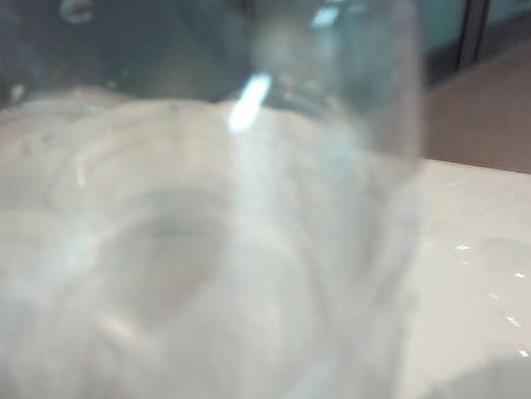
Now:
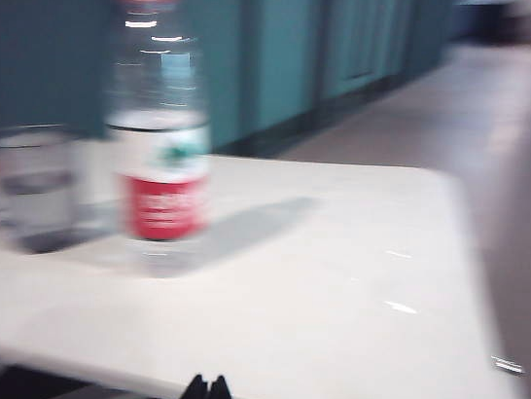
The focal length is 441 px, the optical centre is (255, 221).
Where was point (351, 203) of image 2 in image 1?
out of view
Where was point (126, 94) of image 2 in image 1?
out of view
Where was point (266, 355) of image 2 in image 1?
out of view
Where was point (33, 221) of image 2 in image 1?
out of view
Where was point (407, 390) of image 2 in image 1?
out of view
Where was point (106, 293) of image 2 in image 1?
out of view
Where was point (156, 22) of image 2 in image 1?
out of view
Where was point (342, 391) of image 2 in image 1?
out of view
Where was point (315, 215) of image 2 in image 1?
[495, 344]
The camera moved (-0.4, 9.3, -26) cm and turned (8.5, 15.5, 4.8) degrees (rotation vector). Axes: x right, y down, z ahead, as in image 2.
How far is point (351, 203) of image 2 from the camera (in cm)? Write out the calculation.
Same point in image 1: out of view, so can't triangulate
Estimated depth ≈ 52.1 cm
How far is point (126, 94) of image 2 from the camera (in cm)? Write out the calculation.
Same point in image 1: out of view, so can't triangulate
Estimated depth ≈ 31.3 cm
